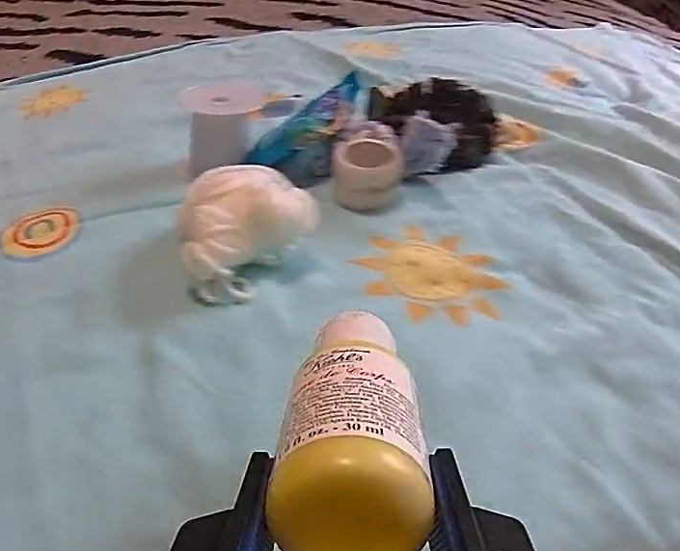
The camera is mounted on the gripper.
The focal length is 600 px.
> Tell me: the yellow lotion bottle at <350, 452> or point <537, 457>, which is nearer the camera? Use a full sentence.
Comparing how far the yellow lotion bottle at <350, 452> and point <537, 457> are from the camera, the nearer is the yellow lotion bottle at <350, 452>.
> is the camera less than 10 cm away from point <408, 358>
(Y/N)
N
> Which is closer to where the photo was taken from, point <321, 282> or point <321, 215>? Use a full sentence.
Of point <321, 282> and point <321, 215>, the one in front from the camera's view is point <321, 282>.
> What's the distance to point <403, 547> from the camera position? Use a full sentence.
The photo places point <403, 547> at a depth of 9.7 cm.
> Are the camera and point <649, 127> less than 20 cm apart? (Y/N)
N
